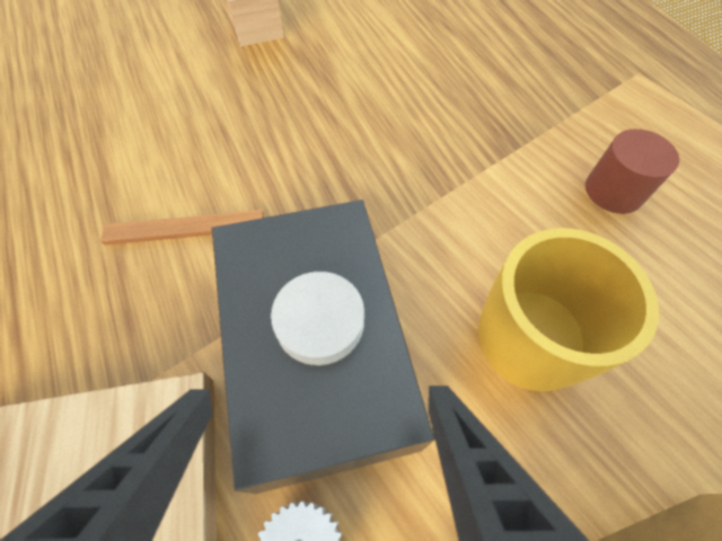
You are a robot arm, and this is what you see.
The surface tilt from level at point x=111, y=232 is 0 degrees.
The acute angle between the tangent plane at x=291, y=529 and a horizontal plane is 0 degrees.
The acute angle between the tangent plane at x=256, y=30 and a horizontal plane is 90 degrees.
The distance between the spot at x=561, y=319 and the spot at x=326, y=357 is 0.098 meters.
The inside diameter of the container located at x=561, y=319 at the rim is 0.040 meters.
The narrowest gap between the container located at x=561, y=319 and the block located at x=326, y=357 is 0.031 meters.
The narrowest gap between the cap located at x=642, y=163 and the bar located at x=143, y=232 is 0.152 meters.
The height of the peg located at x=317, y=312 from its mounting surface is 0.008 meters.
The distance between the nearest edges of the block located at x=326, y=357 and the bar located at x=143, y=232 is 0.016 meters.
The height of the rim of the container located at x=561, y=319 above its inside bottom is 0.038 meters.
